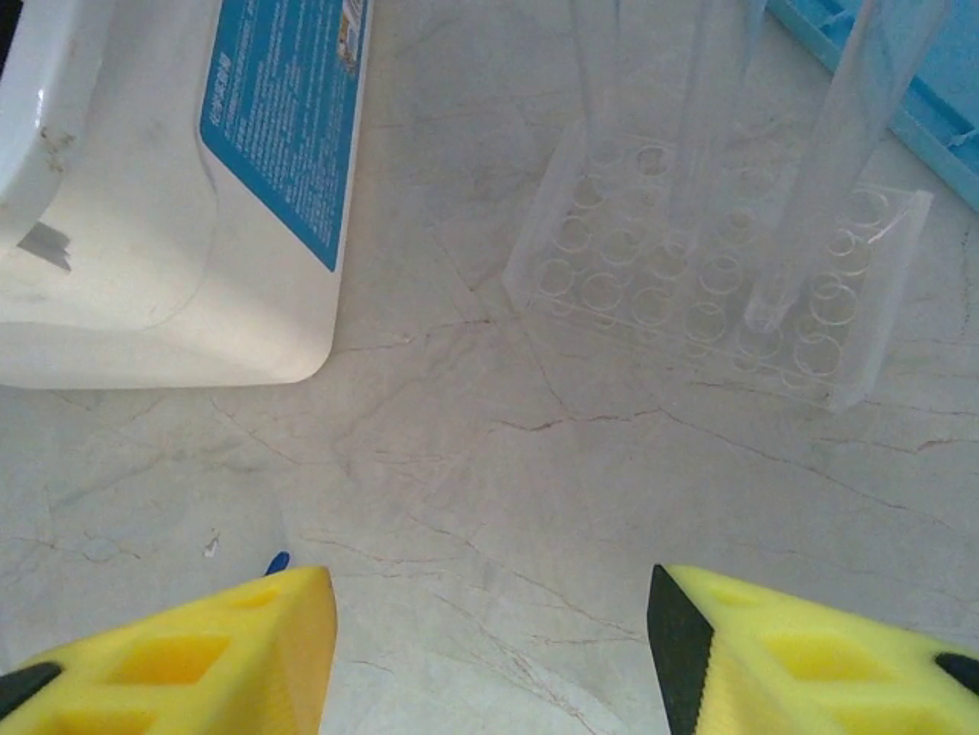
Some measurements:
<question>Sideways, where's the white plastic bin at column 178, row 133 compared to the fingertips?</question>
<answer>About 8.7 centimetres left, I think.</answer>
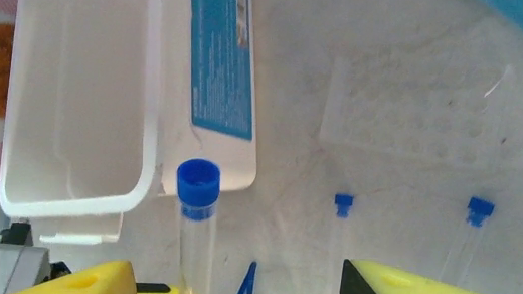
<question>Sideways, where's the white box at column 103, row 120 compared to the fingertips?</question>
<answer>About 16.7 centimetres left, I think.</answer>
